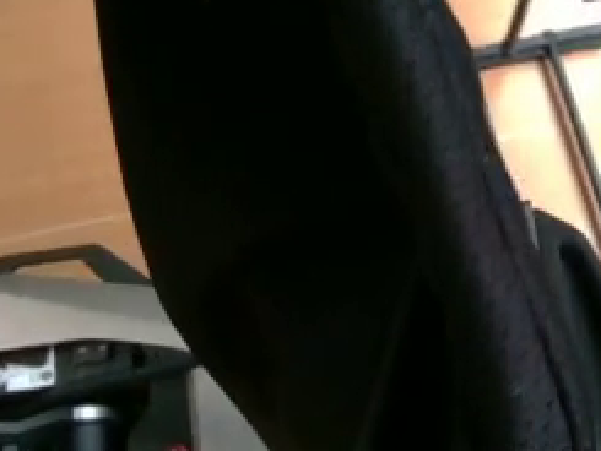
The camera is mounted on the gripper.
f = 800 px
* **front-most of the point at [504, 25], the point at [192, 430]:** point at [192, 430]
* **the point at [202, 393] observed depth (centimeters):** 102
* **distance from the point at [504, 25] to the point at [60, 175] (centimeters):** 85
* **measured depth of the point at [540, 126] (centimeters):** 144
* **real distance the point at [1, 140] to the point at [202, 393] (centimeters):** 60
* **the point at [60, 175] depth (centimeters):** 134
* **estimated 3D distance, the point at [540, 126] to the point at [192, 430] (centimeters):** 84
